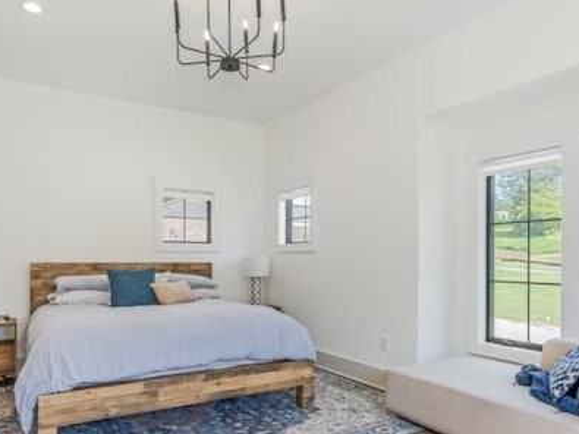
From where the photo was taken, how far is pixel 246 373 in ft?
9.68

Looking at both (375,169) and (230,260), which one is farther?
(230,260)

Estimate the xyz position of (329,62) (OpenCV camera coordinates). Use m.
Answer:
(0.32, -1.30, 3.90)

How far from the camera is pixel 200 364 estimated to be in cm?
274

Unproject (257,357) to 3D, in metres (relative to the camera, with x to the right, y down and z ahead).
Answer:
(-0.23, 0.98, 3.00)

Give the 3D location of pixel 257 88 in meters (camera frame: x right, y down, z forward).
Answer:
(-0.33, -1.25, 4.46)

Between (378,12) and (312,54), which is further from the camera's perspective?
(312,54)

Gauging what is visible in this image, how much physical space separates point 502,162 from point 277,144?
8.41 ft

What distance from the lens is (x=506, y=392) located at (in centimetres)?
257

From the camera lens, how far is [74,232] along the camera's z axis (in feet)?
14.0

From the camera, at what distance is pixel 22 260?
3.97 m

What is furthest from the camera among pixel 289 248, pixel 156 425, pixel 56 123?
pixel 289 248

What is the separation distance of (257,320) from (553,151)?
245 cm

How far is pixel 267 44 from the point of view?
3598mm

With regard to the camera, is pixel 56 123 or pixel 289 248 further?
pixel 289 248

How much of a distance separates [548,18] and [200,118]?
3466 millimetres

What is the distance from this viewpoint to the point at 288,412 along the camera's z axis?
3080mm

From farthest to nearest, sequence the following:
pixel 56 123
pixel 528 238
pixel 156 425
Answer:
1. pixel 56 123
2. pixel 528 238
3. pixel 156 425

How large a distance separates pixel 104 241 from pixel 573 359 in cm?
402

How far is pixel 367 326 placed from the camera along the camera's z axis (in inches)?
157

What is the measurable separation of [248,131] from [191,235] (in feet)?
4.94

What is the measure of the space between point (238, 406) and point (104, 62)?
3042mm

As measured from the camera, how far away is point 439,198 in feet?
12.3
